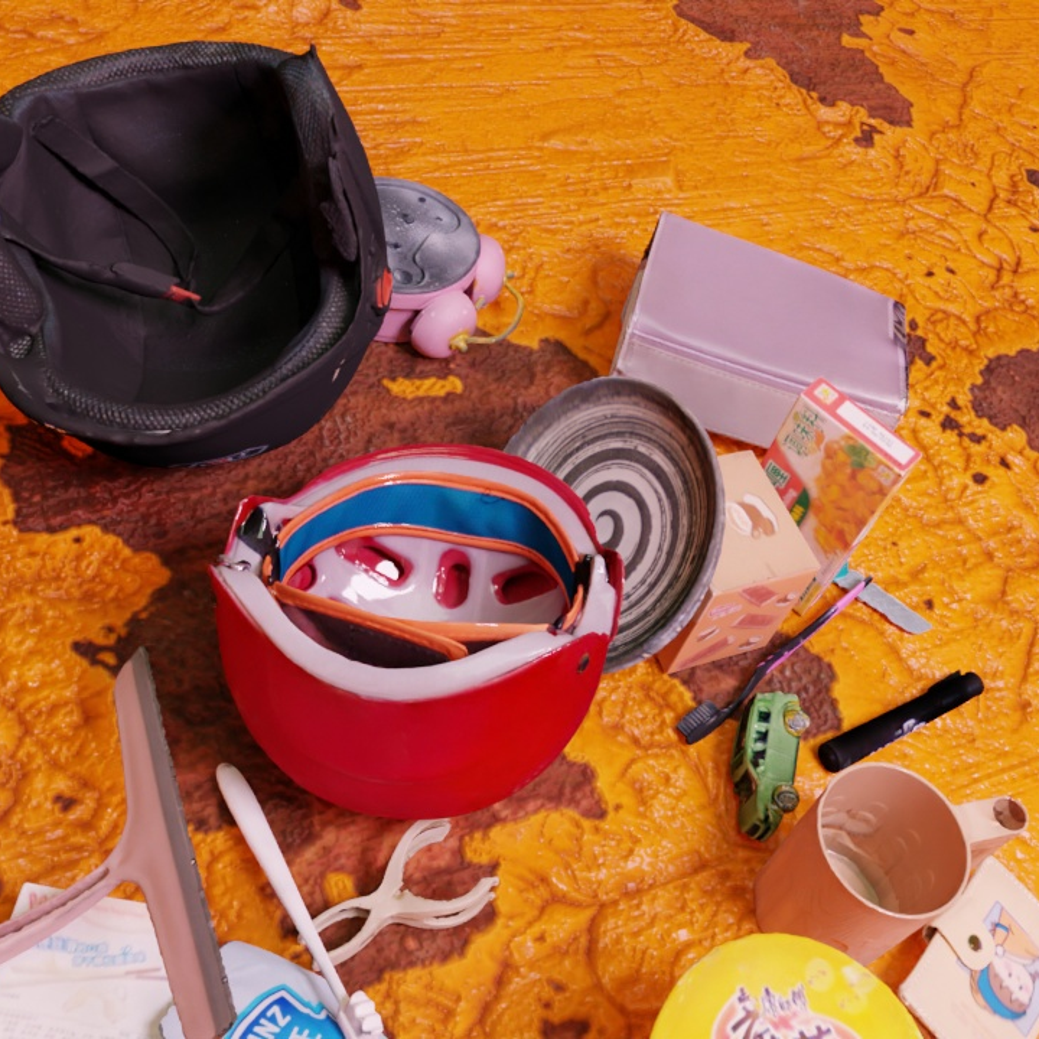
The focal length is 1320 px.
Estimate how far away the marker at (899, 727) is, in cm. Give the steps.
Edges: (820, 763), (979, 676)
True span across the line of sight ~ 11.3 cm
Apparent span = sqrt((979 - 820)**2 + (763 - 676)**2) = 181 px
Distance from the camera = focal length * true span / apparent span = 1320 * 11.3 / 181 = 82.4 cm
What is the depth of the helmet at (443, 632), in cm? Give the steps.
Edges: (214, 619), (620, 619)
True span across the line of sight ~ 21.6 cm
Apparent span = 620 - 214 = 406 px
Distance from the camera = focal length * true span / apparent span = 1320 * 21.6 / 406 = 70.2 cm
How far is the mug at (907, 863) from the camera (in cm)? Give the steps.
Edges: (757, 923), (1026, 810)
True span across the line of sight ~ 15.8 cm
Apparent span = sqrt((1026 - 757)**2 + (923 - 810)**2) = 292 px
Distance from the camera = focal length * true span / apparent span = 1320 * 15.8 / 292 = 71.4 cm
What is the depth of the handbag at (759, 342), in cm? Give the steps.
Edges: (625, 302), (906, 406)
True span across the line of sight ~ 21.3 cm
Apparent span = sqrt((906 - 625)**2 + (406 - 302)**2) = 300 px
Distance from the camera = focal length * true span / apparent span = 1320 * 21.3 / 300 = 93.7 cm
